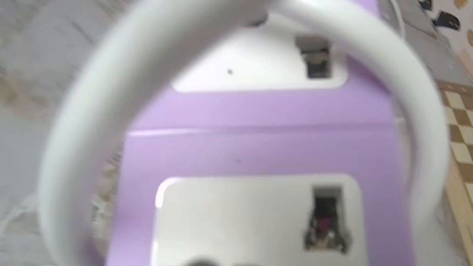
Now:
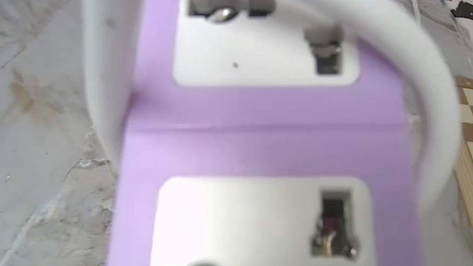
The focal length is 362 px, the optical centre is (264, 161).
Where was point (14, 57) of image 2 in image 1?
out of view
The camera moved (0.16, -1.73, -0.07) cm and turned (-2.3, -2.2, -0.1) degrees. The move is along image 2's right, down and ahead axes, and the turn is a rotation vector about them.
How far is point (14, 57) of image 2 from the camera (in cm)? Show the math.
Same point in image 1: out of view, so can't triangulate
Depth by eye: about 33.1 cm
